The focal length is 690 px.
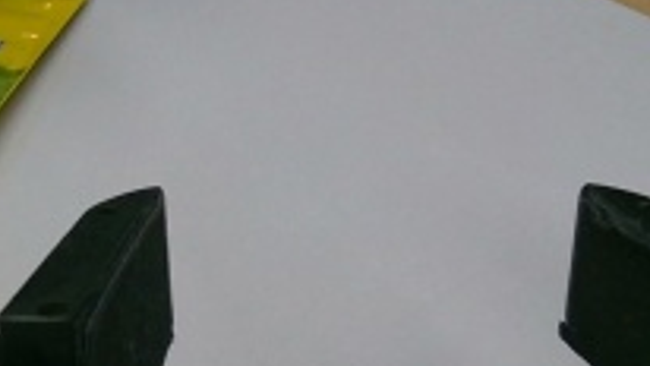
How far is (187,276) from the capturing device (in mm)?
281

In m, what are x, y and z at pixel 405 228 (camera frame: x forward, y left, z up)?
(0.303, -0.035, -0.020)

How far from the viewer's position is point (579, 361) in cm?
25.4

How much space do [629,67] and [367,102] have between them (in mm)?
156

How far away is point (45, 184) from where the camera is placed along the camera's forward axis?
320 millimetres

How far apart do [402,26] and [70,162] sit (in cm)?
21.5

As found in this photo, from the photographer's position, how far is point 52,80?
1.253 ft

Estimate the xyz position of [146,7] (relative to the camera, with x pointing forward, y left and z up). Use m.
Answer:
(0.442, 0.116, 0.113)

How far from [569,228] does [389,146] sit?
93mm

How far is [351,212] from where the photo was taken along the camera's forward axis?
30.9 centimetres

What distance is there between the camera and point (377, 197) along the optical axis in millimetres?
317

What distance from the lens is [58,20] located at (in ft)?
1.364

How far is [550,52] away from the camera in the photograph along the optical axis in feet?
1.335

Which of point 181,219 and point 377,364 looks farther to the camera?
point 181,219

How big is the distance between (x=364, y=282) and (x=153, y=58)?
0.663ft

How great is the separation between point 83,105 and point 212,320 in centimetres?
16.2

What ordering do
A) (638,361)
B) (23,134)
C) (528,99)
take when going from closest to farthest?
1. (638,361)
2. (23,134)
3. (528,99)

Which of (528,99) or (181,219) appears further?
(528,99)

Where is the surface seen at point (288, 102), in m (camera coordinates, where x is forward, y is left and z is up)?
(0.369, 0.020, 0.043)

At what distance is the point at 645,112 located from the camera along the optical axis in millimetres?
365

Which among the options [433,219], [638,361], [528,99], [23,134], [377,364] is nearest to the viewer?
[638,361]

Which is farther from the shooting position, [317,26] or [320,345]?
[317,26]

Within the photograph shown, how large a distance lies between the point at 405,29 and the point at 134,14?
0.172 meters
